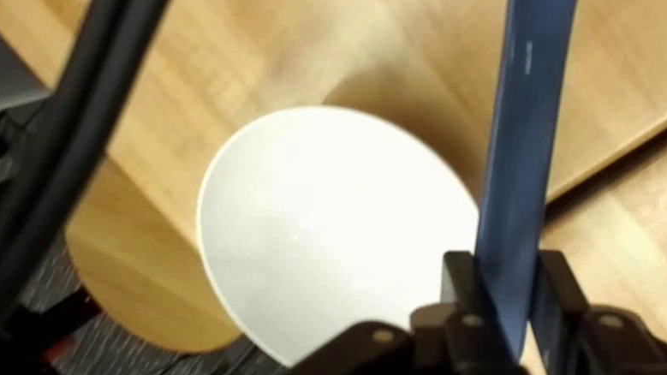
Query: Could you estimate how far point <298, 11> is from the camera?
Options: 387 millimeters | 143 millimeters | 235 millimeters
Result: 387 millimeters
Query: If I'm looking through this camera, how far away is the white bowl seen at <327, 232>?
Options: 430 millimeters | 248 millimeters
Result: 430 millimeters
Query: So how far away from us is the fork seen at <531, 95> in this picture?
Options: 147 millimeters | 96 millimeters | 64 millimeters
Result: 147 millimeters
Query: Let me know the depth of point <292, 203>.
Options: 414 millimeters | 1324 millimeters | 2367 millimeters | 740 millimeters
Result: 414 millimeters
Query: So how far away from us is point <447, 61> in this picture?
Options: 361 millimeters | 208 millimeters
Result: 361 millimeters
